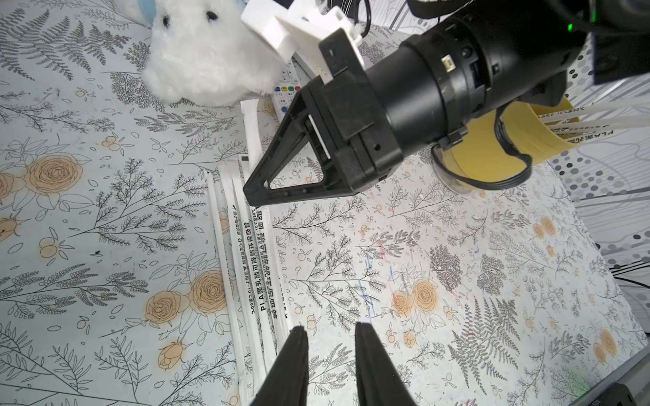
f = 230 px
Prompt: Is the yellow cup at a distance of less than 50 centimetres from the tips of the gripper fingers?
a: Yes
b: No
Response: a

